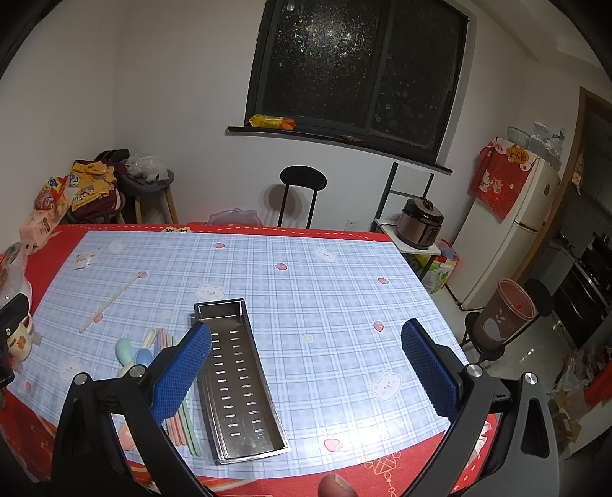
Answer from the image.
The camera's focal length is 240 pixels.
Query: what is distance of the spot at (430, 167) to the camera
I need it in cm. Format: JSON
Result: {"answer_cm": 144.5}
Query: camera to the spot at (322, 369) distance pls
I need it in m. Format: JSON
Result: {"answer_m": 0.385}
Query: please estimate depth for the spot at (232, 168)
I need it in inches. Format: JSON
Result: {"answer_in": 49.8}
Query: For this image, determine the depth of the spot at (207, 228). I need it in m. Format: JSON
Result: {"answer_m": 0.666}
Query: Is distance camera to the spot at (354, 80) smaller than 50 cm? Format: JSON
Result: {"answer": false}
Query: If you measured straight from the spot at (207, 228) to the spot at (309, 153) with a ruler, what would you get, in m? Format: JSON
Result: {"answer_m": 0.873}
